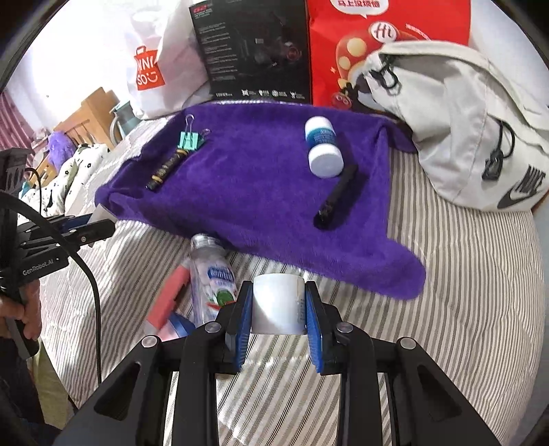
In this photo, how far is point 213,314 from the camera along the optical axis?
0.442 feet

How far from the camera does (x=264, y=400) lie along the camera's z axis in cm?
12.6

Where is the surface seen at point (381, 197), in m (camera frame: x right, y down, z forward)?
(0.090, -0.032, 0.168)

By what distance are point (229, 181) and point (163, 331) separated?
0.572 ft

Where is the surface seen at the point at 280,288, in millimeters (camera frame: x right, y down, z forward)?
(1, 27, 102)

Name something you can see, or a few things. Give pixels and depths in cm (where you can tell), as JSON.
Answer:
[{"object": "white cylinder", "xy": [278, 304], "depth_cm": 9.9}, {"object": "cable", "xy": [89, 274]}]

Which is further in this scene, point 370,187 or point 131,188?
point 131,188

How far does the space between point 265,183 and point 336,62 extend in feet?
0.689

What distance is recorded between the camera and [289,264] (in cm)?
18.1

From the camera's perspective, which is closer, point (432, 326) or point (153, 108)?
point (432, 326)

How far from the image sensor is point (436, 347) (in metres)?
0.125

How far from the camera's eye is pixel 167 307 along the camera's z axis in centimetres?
16.4

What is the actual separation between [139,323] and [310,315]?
0.181 metres

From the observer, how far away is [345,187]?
0.194 m

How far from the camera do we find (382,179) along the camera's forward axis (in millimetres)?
177

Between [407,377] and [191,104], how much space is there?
50.9 cm

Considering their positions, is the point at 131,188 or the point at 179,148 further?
the point at 179,148

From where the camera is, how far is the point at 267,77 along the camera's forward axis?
0.971 feet
